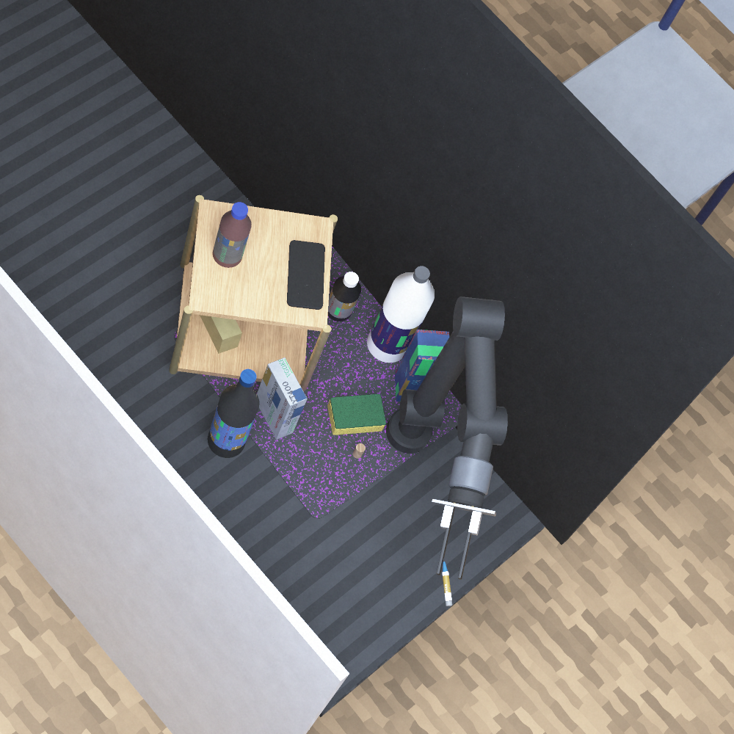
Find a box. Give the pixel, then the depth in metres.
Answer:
(280, 398), 3.350 metres

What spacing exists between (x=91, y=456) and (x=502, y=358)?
1163mm

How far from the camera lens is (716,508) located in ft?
14.43

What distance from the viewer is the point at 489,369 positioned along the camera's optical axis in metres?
3.06

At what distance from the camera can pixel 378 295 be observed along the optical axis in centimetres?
425.8

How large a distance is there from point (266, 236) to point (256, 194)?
1.12 metres

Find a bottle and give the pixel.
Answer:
[234, 417]

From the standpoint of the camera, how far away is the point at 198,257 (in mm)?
3303

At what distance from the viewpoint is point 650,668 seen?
4.17 meters

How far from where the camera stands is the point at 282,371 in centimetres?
334.5

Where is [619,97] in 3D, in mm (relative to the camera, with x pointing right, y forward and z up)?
(630, 4318, 674)

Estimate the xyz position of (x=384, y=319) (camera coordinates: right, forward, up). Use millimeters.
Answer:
(36, 3468, 95)

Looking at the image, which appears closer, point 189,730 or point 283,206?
point 189,730

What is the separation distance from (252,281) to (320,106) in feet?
2.61

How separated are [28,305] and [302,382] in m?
0.69

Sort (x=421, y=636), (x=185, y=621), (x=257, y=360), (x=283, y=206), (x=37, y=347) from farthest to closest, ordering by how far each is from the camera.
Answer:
(x=283, y=206)
(x=421, y=636)
(x=257, y=360)
(x=185, y=621)
(x=37, y=347)

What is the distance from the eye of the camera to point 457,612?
4.13 metres

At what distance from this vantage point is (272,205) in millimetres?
4418

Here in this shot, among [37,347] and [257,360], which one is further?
[257,360]
